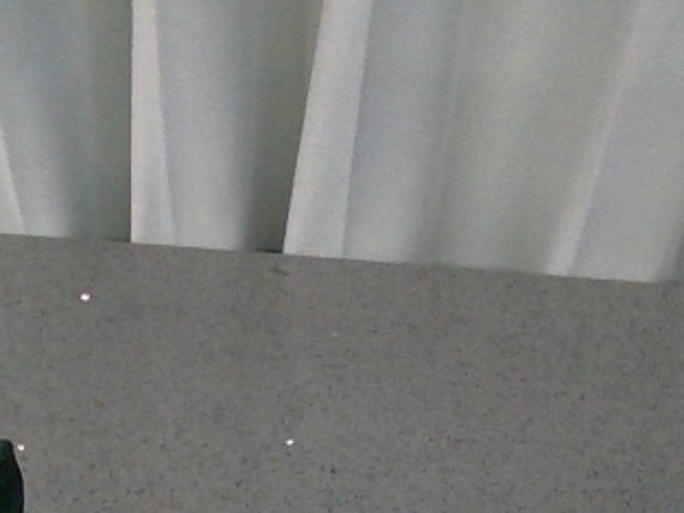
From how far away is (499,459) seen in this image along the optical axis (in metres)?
0.491

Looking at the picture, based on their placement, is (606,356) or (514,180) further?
(514,180)

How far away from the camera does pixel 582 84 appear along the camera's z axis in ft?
2.006

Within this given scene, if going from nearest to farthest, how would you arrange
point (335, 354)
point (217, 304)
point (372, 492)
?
point (372, 492) → point (335, 354) → point (217, 304)

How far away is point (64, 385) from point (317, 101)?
0.250 metres

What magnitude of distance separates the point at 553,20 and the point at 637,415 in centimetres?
26.1

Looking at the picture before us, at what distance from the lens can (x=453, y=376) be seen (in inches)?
21.81

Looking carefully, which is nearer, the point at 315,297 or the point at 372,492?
the point at 372,492

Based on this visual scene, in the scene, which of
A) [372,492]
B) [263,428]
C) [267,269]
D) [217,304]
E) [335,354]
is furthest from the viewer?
[267,269]

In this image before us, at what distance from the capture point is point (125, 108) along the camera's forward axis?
649mm

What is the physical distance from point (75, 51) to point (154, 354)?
0.229m

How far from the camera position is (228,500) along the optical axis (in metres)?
0.448

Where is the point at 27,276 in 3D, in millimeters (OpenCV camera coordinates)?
(-229, 14, 622)

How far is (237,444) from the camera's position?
48.7 cm

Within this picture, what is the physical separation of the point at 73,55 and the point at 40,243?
147 millimetres

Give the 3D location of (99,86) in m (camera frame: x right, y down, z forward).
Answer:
(-0.178, -0.125, 0.636)

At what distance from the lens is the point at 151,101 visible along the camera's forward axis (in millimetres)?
595

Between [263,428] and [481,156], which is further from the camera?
[481,156]

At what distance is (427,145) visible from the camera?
629 mm

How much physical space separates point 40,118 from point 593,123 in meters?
0.391

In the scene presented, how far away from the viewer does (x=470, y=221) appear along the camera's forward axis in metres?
0.679

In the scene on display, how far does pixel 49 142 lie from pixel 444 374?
330 millimetres

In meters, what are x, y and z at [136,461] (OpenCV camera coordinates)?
(-0.113, 0.113, 0.469)
